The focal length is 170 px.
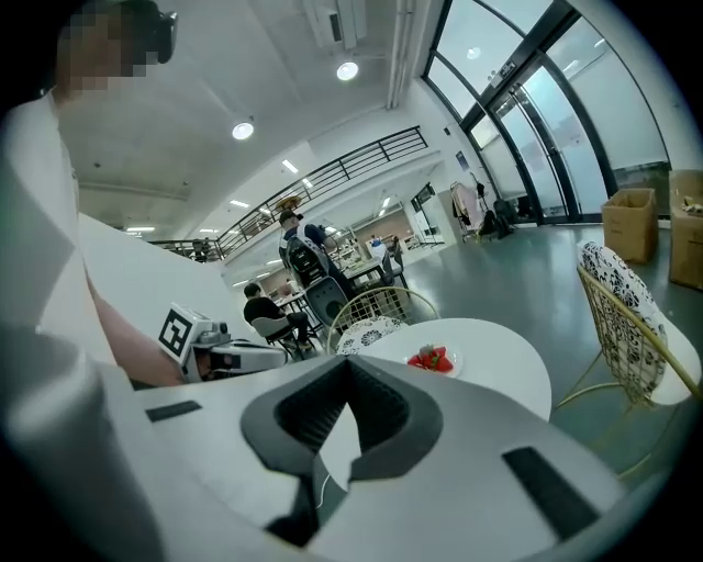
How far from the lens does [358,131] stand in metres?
4.055

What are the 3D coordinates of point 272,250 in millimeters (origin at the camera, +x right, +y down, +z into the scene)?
(-2502, -835, 5002)

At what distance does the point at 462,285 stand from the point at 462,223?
2.613m

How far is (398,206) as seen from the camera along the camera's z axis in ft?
18.517

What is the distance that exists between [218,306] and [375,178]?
4.915 m

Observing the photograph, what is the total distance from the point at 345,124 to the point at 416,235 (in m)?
4.398

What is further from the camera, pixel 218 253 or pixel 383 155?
pixel 218 253

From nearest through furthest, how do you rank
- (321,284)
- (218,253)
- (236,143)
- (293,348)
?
(321,284) → (293,348) → (236,143) → (218,253)

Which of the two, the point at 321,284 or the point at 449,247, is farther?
the point at 449,247

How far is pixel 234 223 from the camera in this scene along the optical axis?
522.5 centimetres

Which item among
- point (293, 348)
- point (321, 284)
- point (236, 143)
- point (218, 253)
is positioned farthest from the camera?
point (218, 253)

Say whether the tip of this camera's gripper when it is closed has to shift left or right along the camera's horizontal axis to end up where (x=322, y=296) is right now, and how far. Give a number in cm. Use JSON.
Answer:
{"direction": "left", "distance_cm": 24.2}

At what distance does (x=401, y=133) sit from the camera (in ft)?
12.782

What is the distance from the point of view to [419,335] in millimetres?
474

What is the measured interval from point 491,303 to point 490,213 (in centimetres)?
249.7

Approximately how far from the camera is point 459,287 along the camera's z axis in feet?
7.256

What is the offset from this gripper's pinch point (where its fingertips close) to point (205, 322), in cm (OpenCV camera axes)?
(-20.7, 1.4, 8.8)

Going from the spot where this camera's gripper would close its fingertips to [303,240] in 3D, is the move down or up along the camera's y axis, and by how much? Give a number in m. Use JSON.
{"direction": "up", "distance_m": 0.364}

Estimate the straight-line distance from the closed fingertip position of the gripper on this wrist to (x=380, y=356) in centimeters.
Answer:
41.6

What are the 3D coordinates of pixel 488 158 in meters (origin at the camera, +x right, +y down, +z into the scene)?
(2.999, -2.594, 2.551)

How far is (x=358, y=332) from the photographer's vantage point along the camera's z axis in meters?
0.835

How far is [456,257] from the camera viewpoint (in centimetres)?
336.0

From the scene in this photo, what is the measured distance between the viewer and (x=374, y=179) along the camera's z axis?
411.9 centimetres

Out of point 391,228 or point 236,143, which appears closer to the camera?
point 236,143

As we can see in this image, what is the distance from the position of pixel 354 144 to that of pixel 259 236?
3958mm

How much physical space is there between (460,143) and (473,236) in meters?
2.277

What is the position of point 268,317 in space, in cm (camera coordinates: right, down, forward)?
(-101.1, 50.2, 188.5)
